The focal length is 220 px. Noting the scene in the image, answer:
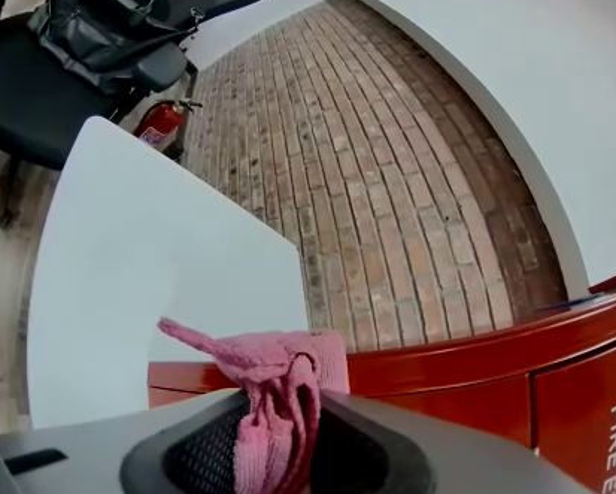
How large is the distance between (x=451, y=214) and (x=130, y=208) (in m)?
0.714

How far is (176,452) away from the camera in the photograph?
0.043 meters

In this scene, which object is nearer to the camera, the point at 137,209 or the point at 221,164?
the point at 137,209

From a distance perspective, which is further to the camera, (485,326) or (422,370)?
(485,326)

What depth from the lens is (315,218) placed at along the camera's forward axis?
74.3cm

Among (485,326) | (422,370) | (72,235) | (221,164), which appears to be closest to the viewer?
(422,370)

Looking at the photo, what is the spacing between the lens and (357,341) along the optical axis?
0.576 metres

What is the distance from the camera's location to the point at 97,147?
19.5 cm

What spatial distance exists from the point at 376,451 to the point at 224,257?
365 mm

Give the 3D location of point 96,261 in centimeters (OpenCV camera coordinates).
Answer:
(-21.1, 0.8, 17.0)

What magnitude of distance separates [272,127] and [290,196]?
409mm

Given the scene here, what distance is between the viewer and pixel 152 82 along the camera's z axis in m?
0.336

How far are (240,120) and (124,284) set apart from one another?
116.7 cm

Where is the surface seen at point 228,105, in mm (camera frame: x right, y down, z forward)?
(-450, -867, 1216)

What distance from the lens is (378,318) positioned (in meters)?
0.577

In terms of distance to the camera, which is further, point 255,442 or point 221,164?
point 221,164

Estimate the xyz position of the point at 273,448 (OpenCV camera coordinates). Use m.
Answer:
(-0.012, 0.080, 0.068)

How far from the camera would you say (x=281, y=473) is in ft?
0.218

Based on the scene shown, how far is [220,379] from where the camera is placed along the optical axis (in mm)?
137

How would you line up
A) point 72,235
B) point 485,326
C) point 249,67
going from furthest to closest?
point 249,67, point 485,326, point 72,235

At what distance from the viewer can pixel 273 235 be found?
58.7 centimetres

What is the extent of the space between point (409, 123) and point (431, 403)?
2.836ft

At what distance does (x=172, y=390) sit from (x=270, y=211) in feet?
2.369
